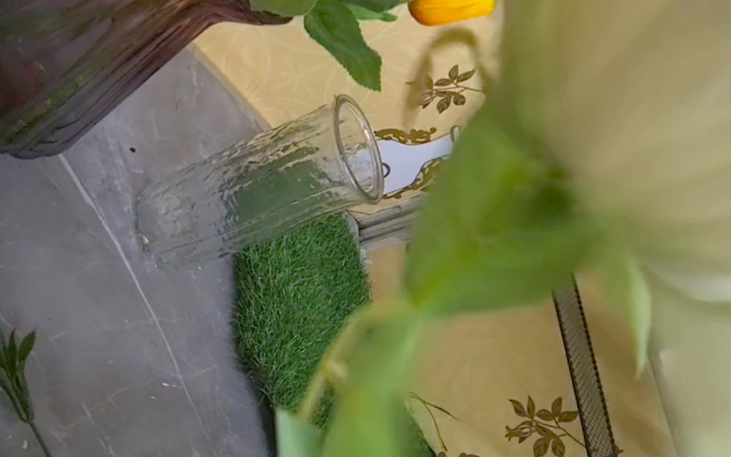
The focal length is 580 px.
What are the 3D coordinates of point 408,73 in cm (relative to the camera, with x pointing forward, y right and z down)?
(73.1, 4.8, -17.8)

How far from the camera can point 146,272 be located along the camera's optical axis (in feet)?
1.521

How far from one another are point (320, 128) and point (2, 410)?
10.40 inches

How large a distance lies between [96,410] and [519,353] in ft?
1.903

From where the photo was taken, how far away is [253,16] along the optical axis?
30.0 centimetres

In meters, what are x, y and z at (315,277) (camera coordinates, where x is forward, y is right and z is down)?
(0.656, -0.060, 0.053)

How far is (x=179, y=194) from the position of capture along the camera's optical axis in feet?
1.484

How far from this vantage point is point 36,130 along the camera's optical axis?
1.147ft

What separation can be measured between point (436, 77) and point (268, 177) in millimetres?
381

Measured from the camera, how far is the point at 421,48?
2.299 ft

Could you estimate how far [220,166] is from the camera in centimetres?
44.2

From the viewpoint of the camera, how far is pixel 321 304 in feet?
2.144

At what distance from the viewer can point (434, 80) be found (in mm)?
743

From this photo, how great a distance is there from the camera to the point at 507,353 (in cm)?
81.6

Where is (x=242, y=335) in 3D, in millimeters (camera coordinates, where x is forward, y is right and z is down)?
(539, -119, 96)

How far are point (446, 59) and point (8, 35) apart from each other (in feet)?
1.657

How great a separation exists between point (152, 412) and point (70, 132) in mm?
205
